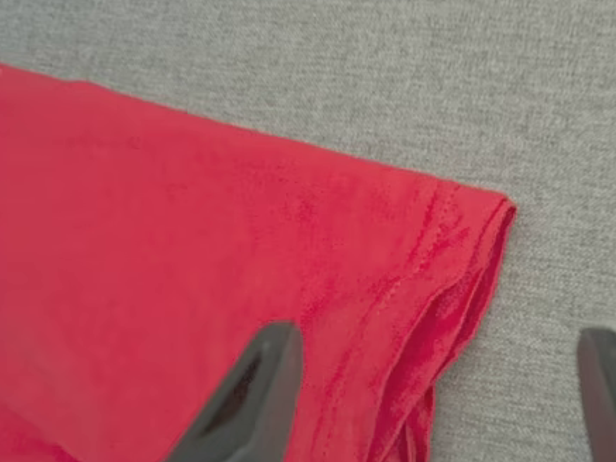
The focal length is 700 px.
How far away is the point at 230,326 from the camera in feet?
0.655

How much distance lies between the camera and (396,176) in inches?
7.56

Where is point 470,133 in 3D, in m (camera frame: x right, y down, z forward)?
(0.046, -0.028, 0.194)

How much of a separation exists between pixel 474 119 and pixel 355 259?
53mm

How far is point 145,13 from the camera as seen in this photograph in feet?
0.814

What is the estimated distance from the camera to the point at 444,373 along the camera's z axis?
0.593 ft

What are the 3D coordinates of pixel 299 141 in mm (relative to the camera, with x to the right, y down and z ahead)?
(-2, -26, 208)

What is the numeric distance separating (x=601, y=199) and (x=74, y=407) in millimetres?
162

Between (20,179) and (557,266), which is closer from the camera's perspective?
(557,266)

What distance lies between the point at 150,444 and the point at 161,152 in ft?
0.287

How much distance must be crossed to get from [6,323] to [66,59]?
92 mm

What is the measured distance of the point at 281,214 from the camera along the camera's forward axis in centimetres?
20.3

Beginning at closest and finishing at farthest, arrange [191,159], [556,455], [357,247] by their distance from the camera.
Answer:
[556,455] → [357,247] → [191,159]

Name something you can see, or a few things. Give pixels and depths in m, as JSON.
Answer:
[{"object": "garment", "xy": [47, 227], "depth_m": 0.233}]

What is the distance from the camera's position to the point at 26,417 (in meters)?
0.222

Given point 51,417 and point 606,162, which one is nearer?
point 606,162

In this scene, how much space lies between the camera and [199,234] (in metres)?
0.212

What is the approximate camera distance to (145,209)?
0.725 feet
